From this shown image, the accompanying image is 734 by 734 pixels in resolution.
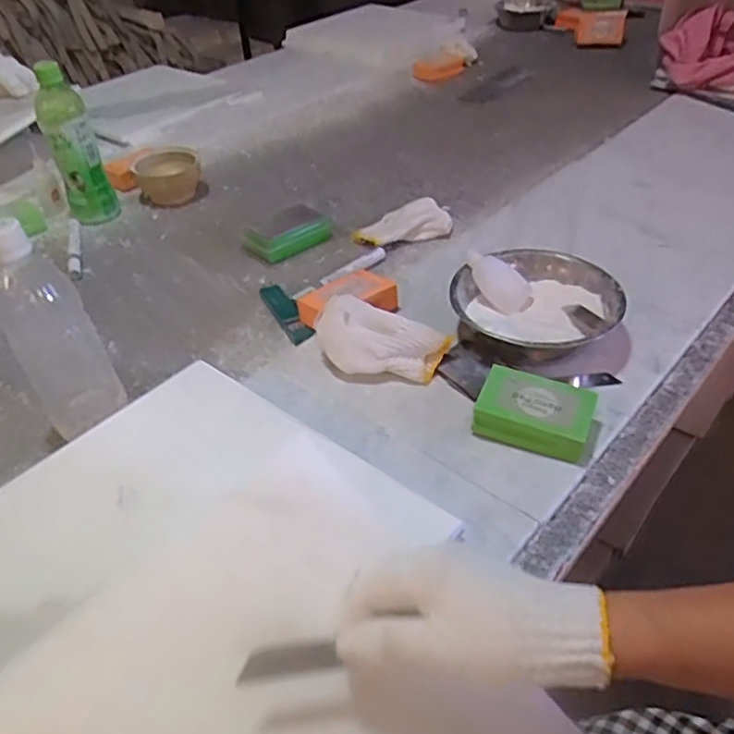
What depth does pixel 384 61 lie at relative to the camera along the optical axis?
1363mm

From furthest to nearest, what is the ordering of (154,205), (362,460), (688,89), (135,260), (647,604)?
(688,89) > (154,205) > (135,260) > (362,460) > (647,604)

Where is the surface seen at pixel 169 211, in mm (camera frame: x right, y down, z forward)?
(-280, -221, 925)

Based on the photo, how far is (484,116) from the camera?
1127 mm

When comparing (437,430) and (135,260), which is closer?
(437,430)

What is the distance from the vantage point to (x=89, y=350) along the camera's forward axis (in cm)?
55.8

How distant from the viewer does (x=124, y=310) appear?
2.483ft

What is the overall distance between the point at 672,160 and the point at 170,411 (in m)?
0.800

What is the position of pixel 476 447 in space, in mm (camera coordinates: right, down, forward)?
(93, 68, 552)

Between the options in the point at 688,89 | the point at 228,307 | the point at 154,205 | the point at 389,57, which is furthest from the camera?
the point at 389,57

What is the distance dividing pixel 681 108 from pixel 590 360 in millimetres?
734

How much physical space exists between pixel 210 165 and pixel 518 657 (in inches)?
35.54

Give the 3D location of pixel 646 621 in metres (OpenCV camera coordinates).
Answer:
(0.142, 0.129, 0.332)

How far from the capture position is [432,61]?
134.9cm

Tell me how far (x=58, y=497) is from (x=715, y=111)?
1154 mm

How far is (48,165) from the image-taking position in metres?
0.900

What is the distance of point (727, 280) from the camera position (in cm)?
72.8

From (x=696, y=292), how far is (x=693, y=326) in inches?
2.33

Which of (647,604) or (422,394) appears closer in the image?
(647,604)

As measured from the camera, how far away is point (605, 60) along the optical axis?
1381 millimetres

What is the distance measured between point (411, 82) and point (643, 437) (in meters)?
0.958

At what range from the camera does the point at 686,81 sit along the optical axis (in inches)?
45.54

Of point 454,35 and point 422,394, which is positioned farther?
point 454,35
